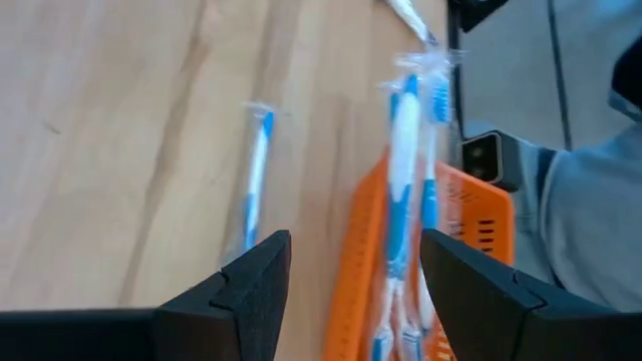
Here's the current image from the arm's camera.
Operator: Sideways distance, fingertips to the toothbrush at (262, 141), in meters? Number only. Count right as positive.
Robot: -0.053
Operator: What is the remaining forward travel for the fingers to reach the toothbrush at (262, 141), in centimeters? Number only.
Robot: 12.4
